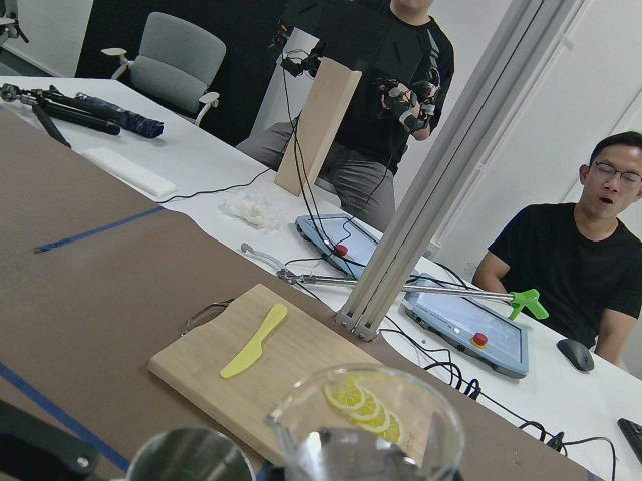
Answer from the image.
### Please tell me the depth of the point at column 302, row 128 as seen from the camera.
133.5 cm

### Is the point at column 351, row 26 farther from the camera than the point at column 522, row 85?
Yes

### Estimate depth: the point at column 613, row 229.
151.6 cm

### What's the depth of the point at column 373, row 16 in this frame?
117.1 cm

### how far away is the point at column 126, row 267 from the camera in this shot
65.3 cm

### I'd like the distance from the camera to the point at column 133, row 439.
44.5 cm

### Using depth, how far is the point at column 302, row 128 from the point at column 351, row 26?
30.0 cm

